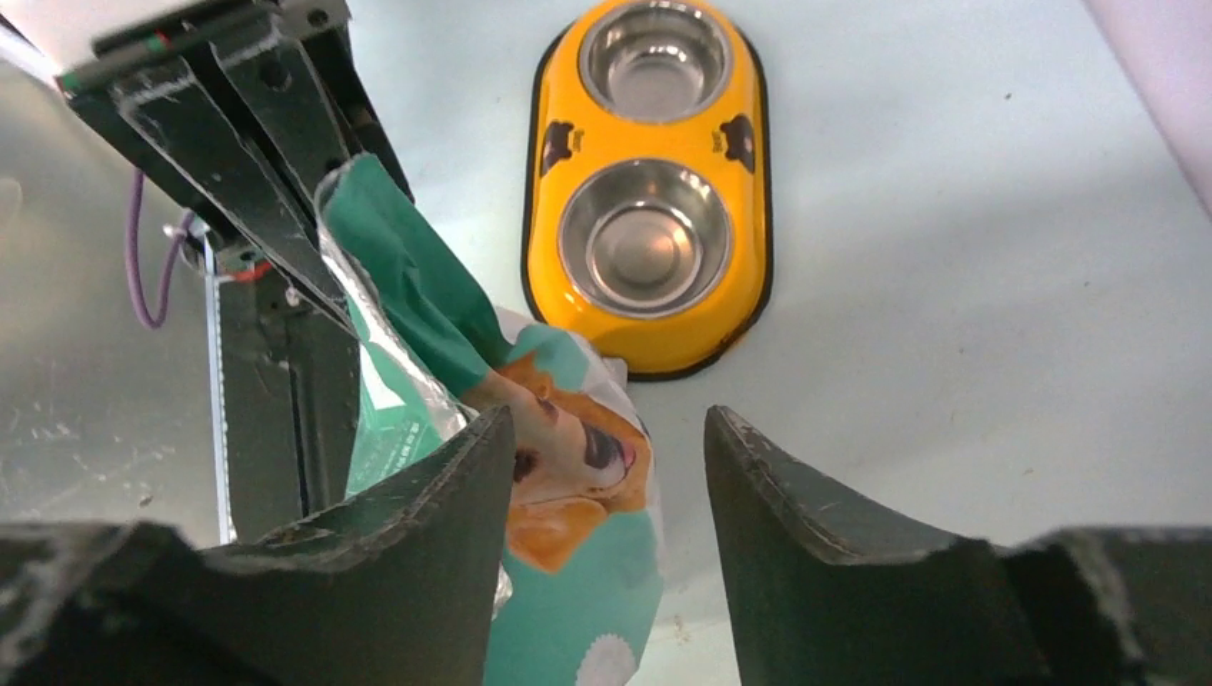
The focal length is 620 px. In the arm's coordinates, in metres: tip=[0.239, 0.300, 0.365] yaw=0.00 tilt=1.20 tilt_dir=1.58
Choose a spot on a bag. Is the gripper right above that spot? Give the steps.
Bag: pixel (582, 528)
Where the gripper would land: (613, 467)
Gap right in the image ≈ -0.012 m
Gap up in the image ≈ -0.023 m
Image right, in the arm's axes = (cos(yaw), sin(yaw)) = (cos(0.00), sin(0.00)) = (1.000, 0.000)
Image up, in the arm's axes = (-sin(yaw), cos(yaw)) = (0.000, 1.000)
Move = gap right × image right + gap up × image up = -0.012 × (1.000, 0.000) + (-0.023) × (0.000, 1.000) = (-0.012, -0.023) m
New position = tip + move = (0.239, 0.300) + (-0.012, -0.023) = (0.227, 0.277) m
Distance to move = √((-0.012)² + (-0.023)²) = 0.026 m
Lined up (within 0.02 m)? 0.026 ≥ 0.02, so no
